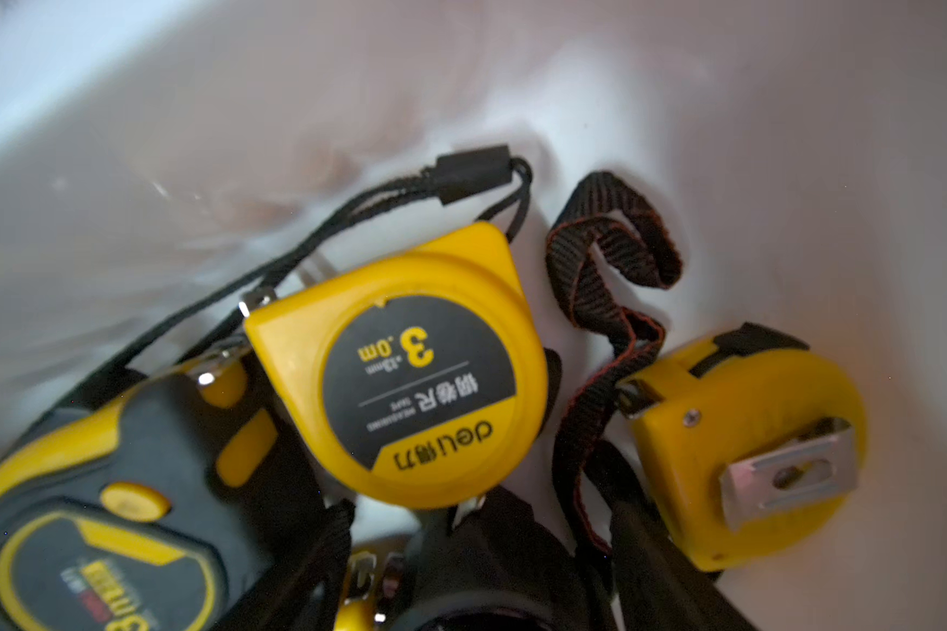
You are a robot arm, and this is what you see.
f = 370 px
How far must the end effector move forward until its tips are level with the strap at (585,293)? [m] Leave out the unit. 0.032
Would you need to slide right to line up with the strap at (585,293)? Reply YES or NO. YES
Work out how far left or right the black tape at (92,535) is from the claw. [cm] 7.9 to the left
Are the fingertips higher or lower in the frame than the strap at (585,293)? lower
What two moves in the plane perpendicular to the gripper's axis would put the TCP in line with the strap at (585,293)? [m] 0.028 to the right and 0.048 up
